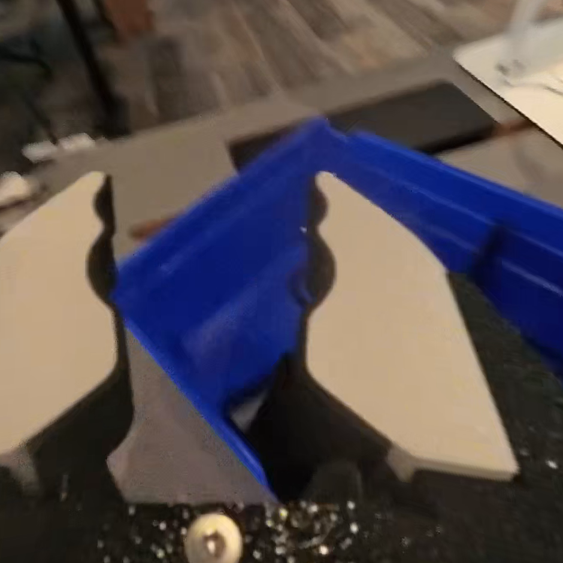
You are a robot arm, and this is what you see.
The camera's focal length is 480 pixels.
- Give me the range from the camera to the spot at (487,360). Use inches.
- 3.3 inches.
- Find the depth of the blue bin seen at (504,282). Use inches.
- 13.2 inches.
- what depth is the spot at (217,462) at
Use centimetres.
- 32.1 centimetres.
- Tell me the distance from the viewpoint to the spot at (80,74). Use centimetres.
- 208.2 centimetres.
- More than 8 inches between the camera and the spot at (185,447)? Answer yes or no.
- Yes.
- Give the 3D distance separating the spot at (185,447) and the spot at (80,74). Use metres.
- 2.267 metres.
